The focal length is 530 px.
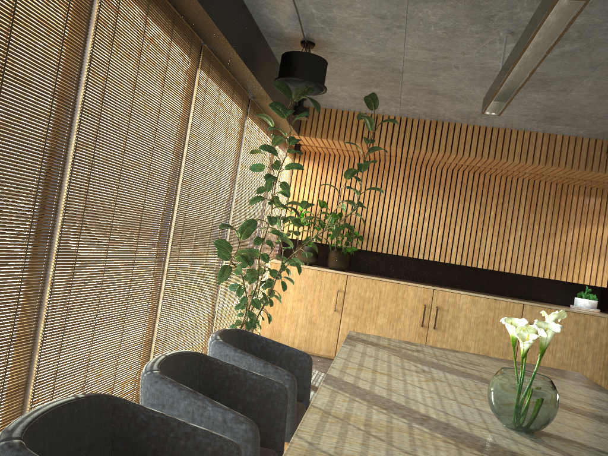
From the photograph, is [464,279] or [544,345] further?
[464,279]

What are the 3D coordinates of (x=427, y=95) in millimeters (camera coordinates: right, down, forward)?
(1421, -1524, 6074)

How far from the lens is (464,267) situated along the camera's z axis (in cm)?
819

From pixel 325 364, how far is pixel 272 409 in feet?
15.0

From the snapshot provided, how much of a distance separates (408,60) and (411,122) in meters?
2.08

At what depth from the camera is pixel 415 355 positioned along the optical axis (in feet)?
12.2

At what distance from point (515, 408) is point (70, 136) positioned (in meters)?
2.55

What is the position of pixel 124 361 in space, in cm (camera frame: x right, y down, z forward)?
(-129, 95, 377)

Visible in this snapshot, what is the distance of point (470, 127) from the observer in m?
6.98

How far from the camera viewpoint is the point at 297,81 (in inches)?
190

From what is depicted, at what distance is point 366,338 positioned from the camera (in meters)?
4.16

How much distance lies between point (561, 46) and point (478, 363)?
2.63 metres

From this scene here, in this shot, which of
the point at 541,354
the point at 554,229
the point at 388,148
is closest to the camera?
the point at 541,354

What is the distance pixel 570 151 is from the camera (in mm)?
6765

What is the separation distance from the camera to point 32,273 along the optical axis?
2636 millimetres

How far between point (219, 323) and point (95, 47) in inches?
143

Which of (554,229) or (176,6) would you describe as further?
(554,229)

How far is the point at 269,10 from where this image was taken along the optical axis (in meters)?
4.46

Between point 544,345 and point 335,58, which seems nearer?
point 544,345

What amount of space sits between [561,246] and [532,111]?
2642 millimetres

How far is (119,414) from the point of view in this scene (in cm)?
194

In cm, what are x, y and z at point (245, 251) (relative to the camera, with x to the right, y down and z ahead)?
(-59, 23, 527)

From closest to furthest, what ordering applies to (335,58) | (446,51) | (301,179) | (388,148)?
1. (446,51)
2. (335,58)
3. (388,148)
4. (301,179)
